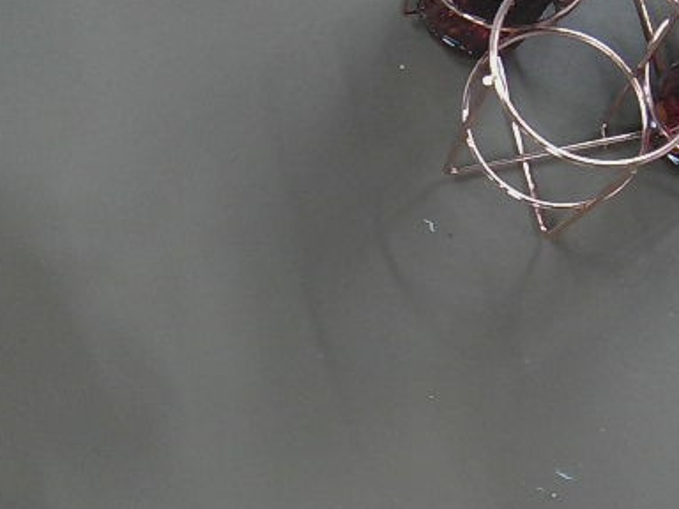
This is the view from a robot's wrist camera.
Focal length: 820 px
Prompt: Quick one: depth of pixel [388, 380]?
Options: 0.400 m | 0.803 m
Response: 0.400 m

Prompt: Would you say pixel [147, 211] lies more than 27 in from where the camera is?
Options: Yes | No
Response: No

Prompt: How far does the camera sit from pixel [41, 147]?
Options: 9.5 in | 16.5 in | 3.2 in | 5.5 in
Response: 16.5 in

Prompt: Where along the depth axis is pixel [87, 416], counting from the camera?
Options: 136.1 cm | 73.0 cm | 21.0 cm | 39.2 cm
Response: 39.2 cm

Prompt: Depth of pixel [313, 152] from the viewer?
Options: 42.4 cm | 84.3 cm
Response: 42.4 cm

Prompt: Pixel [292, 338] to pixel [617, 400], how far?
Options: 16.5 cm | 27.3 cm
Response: 16.5 cm

